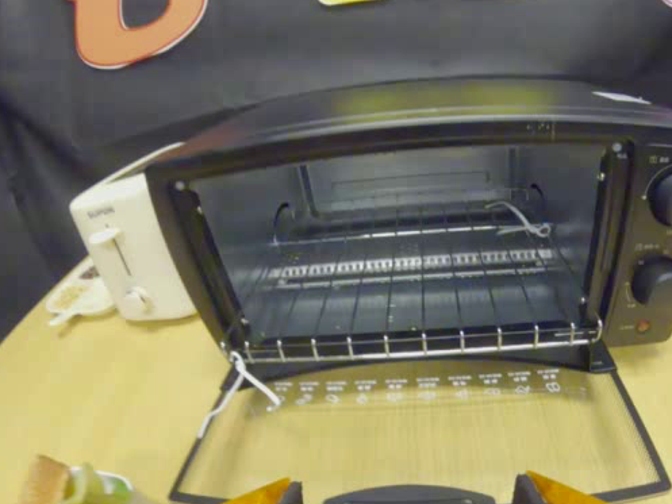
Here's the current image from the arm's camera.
pixel of the white toaster: <126, 252>
the surface at <365, 43> distance from the black toaster oven at <450, 212>: 34.2 centimeters
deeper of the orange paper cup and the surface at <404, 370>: not found
